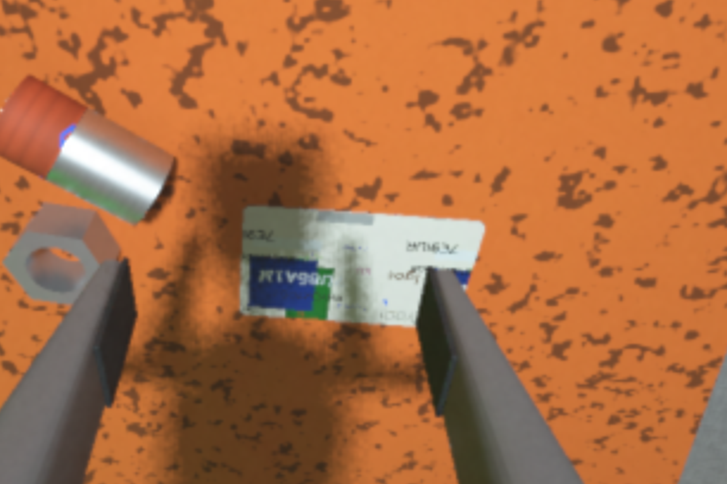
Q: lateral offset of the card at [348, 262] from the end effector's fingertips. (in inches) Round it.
1 in to the right

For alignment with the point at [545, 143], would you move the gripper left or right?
Right

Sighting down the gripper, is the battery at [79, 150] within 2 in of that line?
No

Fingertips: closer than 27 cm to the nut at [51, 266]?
Yes

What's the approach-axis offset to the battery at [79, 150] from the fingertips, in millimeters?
74 mm

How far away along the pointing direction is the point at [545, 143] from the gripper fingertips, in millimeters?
95 mm

